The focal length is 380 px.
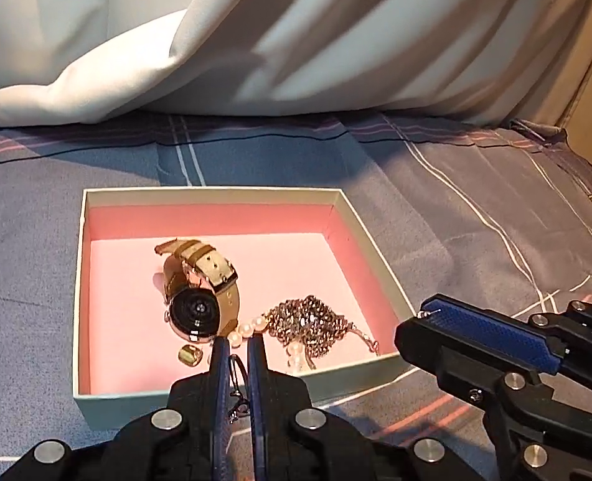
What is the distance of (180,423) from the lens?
7.3 centimetres

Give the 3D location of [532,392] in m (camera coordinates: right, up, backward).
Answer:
(0.070, -0.043, -0.089)

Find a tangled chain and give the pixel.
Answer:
(312, 321)

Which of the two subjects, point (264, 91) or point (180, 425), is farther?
point (264, 91)

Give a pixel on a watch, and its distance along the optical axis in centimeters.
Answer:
[200, 302], 23.6 centimeters

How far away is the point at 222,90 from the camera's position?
350 millimetres

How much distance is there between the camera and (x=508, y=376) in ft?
0.316

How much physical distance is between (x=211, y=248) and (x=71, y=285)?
0.106 meters

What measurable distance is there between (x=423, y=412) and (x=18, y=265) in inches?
11.69

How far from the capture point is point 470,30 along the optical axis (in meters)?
0.404

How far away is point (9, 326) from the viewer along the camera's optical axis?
0.183 meters

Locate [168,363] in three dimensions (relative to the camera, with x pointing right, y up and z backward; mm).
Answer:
(-74, -73, -209)

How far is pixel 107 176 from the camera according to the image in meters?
0.303

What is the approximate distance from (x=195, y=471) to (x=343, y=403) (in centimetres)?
17.5

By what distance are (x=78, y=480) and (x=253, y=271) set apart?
0.226 metres

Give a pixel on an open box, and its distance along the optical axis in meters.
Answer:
[215, 195], 0.267 meters

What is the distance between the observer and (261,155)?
1.251 feet

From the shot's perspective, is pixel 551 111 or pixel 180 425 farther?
pixel 551 111

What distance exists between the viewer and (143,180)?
1.020 ft

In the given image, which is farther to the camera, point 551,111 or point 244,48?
point 551,111
